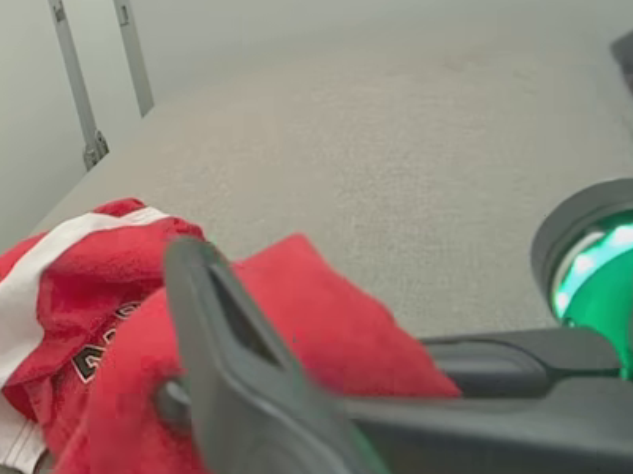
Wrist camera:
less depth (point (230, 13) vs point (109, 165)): point (109, 165)
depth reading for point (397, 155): 700 millimetres
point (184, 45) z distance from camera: 1333 millimetres
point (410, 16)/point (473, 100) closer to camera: point (473, 100)
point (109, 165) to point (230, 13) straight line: 526 millimetres
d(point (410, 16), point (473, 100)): 438 millimetres
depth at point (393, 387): 152 millimetres
